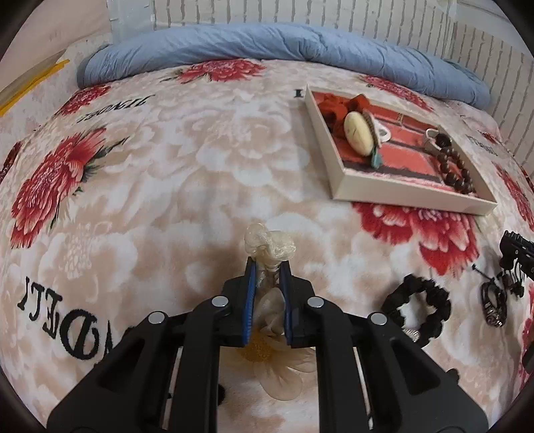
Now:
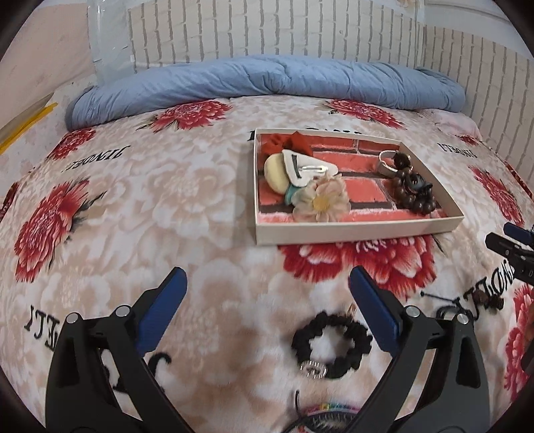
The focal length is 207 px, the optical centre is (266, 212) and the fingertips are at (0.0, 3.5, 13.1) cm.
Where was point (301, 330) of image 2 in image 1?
[391, 296]
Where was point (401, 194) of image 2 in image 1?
[448, 170]
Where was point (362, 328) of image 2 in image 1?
[445, 294]
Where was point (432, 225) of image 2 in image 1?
[476, 204]
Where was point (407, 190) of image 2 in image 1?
[453, 167]
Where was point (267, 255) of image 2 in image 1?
[344, 211]
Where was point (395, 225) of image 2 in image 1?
[454, 197]
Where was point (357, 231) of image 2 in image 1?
[424, 197]
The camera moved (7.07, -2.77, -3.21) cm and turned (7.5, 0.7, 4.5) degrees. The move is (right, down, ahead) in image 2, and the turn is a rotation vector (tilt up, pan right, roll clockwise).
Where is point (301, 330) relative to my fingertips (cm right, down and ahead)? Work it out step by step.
Same point in image 1: (391, 296)
Lens distortion: too large to triangulate
Depth: about 15.0 cm
Right of the camera: about 2.8 cm
Down from the camera: about 9.9 cm
Offset = (right, down, depth) - fingertips = (2.8, 9.9, 15.0) - (0.0, 3.5, 13.1) = (2.8, 6.4, 1.9) cm
If I closed now, would that point be between the fingertips? no
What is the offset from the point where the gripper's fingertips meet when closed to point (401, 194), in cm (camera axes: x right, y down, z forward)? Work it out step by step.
Same point in image 1: (448, 170)
Lens distortion: too large to triangulate
Depth: about 27.0 cm
Right of the camera: about 20.8 cm
Down from the camera: about -2.7 cm
Offset = (right, down, depth) - fingertips = (20.8, -2.7, 27.0) - (0.0, 3.5, 13.1) = (20.8, -6.2, 13.9) cm
If I closed now, would that point be between the fingertips? no
